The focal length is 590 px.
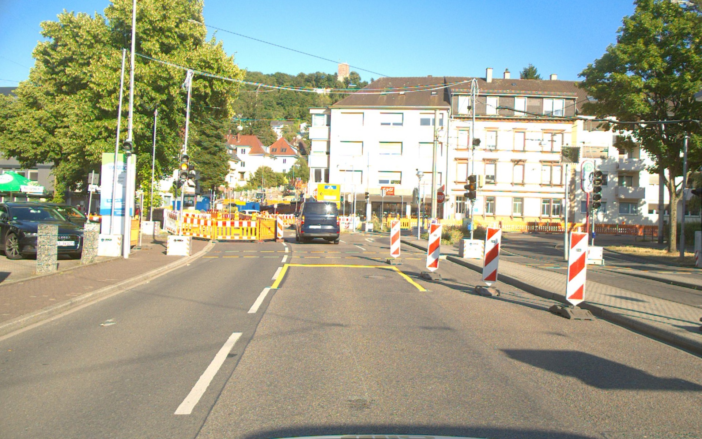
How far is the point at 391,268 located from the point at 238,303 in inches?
292

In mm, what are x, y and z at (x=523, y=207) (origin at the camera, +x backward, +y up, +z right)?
(-62040, 855, 17553)

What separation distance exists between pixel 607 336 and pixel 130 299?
785cm

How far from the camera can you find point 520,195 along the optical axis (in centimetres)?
6214

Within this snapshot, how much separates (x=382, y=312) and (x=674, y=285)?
31.4 feet

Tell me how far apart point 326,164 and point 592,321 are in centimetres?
5651

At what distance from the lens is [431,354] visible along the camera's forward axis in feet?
21.7

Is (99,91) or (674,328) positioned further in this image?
(99,91)

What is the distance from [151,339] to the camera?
708cm

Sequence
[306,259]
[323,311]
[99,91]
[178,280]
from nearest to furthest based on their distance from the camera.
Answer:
[323,311], [178,280], [306,259], [99,91]

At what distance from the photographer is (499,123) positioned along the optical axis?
204 feet

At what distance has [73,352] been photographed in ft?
21.3

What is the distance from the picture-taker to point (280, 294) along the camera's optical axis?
10.9 metres

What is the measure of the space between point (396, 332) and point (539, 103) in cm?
5911

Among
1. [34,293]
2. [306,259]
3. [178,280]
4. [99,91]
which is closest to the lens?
[34,293]

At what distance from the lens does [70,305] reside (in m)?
9.49

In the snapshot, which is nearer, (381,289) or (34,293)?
(34,293)

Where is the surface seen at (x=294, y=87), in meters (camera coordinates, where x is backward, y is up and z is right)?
(-20.32, 4.20, -2.14)

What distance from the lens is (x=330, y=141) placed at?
64.4m

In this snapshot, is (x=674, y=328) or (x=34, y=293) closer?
(x=674, y=328)

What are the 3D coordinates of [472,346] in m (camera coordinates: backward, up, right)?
(-6.80, -1.43, 1.33)

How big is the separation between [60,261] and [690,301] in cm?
1512

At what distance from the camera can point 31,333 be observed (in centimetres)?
754
